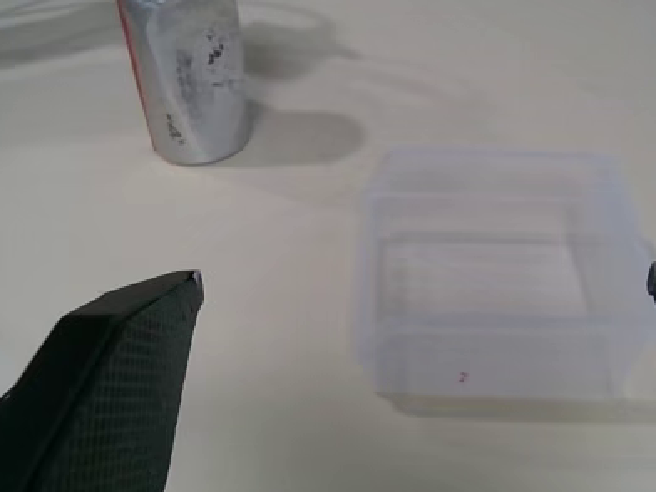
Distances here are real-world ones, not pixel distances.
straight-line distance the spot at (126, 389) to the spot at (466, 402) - 17.2 cm
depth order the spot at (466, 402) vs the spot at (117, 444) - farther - the spot at (466, 402)
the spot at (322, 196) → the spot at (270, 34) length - 18.8 cm
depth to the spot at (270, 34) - 45.6 cm
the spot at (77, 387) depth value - 6.6 cm
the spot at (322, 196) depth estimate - 31.9 cm
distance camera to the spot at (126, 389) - 7.5 cm
